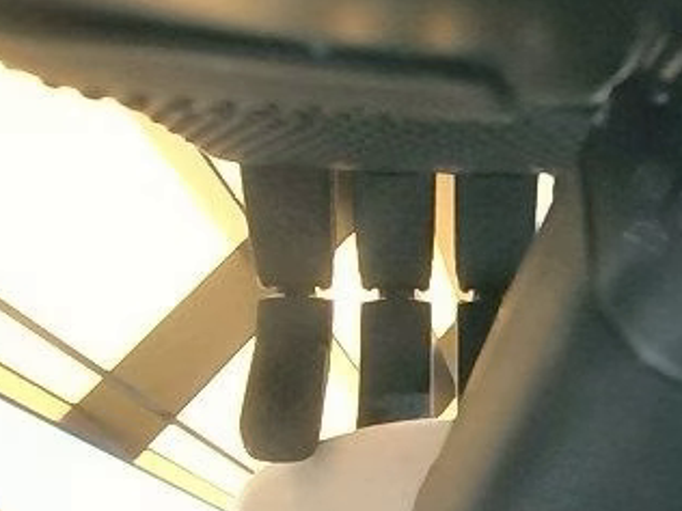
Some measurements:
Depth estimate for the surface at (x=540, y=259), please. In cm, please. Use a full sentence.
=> The camera is separated from the surface at (x=540, y=259) by 6.1 centimeters.
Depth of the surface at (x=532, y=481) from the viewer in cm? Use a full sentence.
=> The estimated depth of the surface at (x=532, y=481) from the camera is 5.7 centimeters.
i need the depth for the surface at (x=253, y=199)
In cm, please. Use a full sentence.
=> In this image, the depth of the surface at (x=253, y=199) is roughly 12.5 centimeters.
